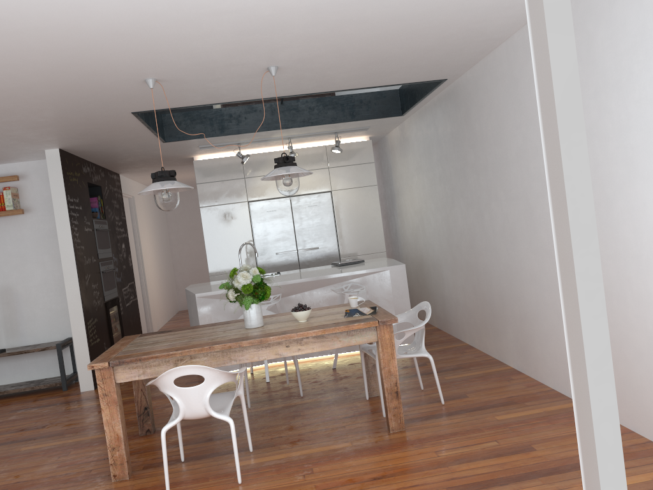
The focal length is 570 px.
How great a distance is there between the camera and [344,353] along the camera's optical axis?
5.89 metres

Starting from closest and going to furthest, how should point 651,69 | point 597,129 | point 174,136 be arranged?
point 651,69 < point 597,129 < point 174,136

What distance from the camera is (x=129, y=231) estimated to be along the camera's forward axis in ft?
28.7

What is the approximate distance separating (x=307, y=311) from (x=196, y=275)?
8534mm

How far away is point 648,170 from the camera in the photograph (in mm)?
2764

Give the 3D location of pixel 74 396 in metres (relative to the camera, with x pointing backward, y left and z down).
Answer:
(-5.68, 2.53, 1.52)

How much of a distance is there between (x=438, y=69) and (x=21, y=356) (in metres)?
5.33

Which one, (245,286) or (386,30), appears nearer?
(386,30)

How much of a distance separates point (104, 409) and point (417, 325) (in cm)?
222

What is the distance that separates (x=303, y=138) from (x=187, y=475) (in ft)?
15.6

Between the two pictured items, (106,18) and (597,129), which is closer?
(106,18)

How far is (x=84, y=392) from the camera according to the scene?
579 centimetres

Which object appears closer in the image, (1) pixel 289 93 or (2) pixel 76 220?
(1) pixel 289 93

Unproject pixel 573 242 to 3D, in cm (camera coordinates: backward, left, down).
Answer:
(-172, -75, -1)

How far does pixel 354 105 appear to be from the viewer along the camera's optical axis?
6403 mm

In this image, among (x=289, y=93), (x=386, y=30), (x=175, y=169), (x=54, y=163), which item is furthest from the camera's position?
(x=175, y=169)

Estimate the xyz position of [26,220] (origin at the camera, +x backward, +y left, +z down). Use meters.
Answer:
(-6.26, 3.32, -0.27)

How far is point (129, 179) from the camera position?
349 inches

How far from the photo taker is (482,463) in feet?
9.90

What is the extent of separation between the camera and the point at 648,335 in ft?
9.62

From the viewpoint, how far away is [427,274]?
679 cm

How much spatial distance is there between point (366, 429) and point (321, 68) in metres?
2.55

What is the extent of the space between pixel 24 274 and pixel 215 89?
351 centimetres
